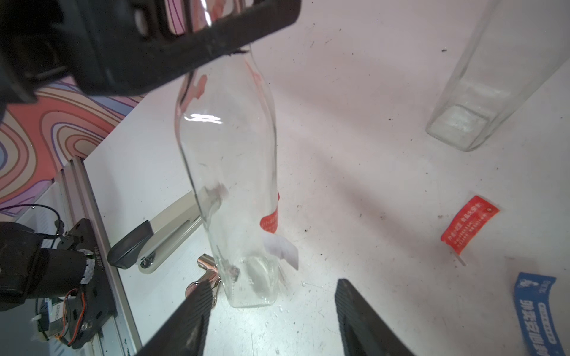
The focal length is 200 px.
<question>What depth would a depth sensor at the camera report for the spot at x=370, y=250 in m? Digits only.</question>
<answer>0.219</answer>
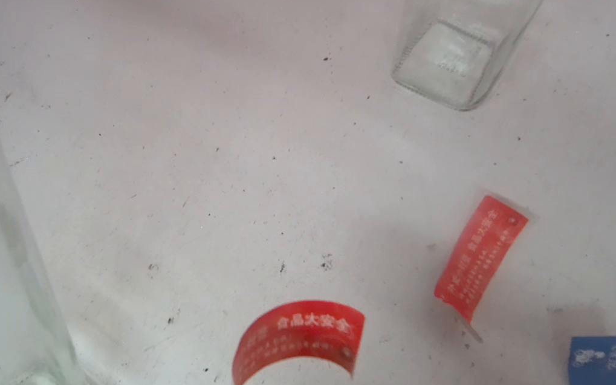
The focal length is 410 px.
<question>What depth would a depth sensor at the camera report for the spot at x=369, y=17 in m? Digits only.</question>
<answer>0.285</answer>
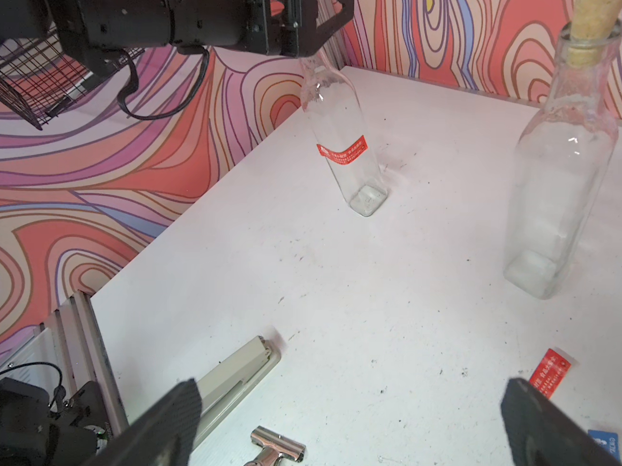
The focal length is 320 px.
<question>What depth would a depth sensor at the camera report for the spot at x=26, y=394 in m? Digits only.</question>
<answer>0.391</answer>
